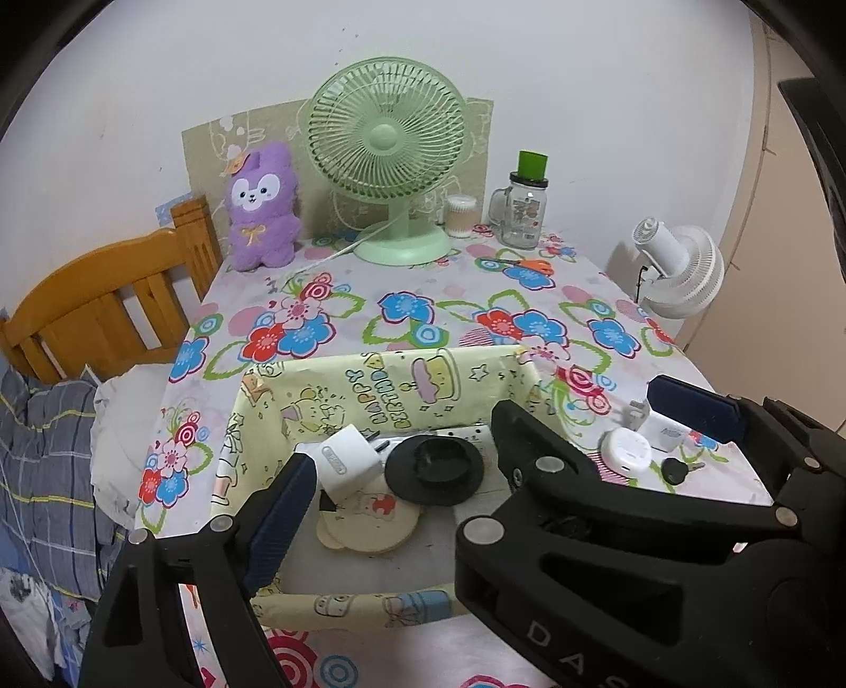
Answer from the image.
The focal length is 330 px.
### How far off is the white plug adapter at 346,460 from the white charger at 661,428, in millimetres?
285 millimetres.

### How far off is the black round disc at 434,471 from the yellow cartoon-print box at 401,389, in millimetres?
62 millimetres.

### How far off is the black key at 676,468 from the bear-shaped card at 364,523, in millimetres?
300 millimetres.

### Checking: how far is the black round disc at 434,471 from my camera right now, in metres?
0.219 metres.

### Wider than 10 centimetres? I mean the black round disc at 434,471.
No.

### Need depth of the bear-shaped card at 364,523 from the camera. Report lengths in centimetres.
20.7 centimetres.

